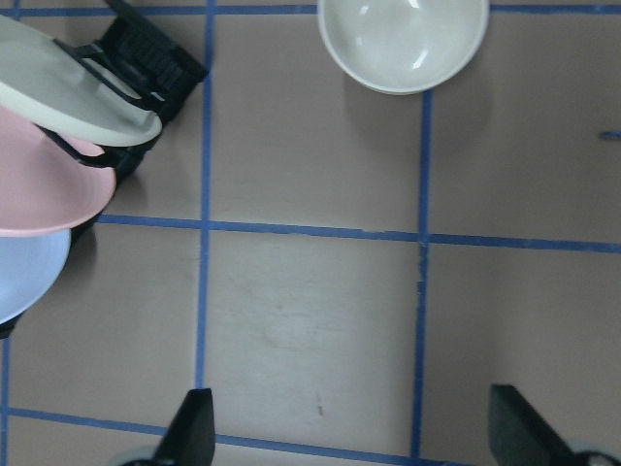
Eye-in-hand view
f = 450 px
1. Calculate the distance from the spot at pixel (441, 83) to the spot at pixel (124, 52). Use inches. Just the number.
13.4
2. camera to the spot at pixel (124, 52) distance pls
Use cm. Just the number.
48.5
